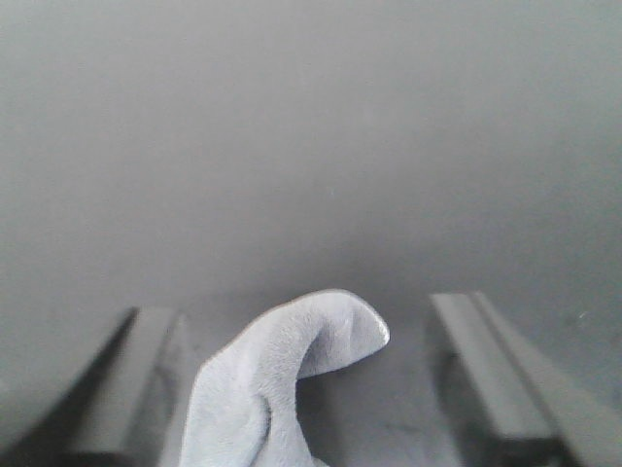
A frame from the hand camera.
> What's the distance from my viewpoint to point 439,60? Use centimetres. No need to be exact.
45
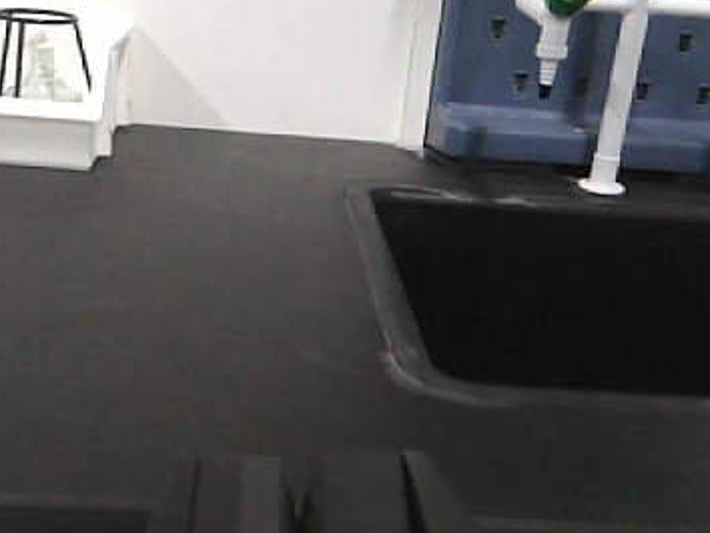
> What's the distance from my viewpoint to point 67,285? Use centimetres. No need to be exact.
66
